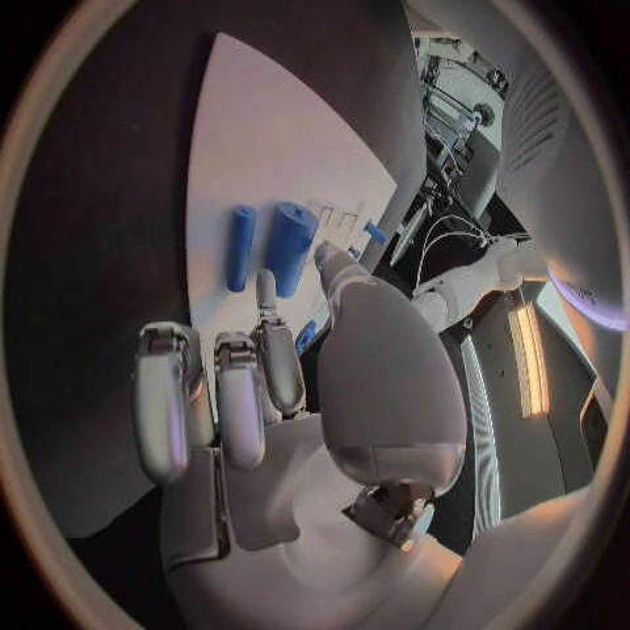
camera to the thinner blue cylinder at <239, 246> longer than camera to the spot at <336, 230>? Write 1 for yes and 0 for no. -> 0
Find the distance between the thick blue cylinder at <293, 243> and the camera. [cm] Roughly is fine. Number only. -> 12
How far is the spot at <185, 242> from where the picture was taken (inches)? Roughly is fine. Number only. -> 3
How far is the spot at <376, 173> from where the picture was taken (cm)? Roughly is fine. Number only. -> 21
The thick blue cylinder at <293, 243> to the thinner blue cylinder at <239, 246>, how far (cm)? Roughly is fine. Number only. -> 4
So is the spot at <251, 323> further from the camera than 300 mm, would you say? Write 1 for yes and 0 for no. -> 0
